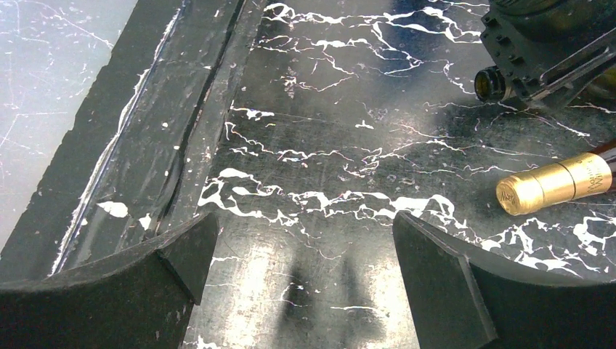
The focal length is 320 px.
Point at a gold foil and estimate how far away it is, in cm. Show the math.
Position in the image: (574, 178)
Opposite edges: (548, 165), (559, 202)
Size in pixels = √((559 - 548)² + (202 - 165)²) = 39 px
True size ≈ 2.6 cm
Distance from the camera = focal length × true size / size in pixels = 320 × 2.6 / 39 = 21.3 cm
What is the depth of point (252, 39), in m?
0.34
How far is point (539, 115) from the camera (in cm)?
28.5
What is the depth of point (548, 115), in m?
0.28
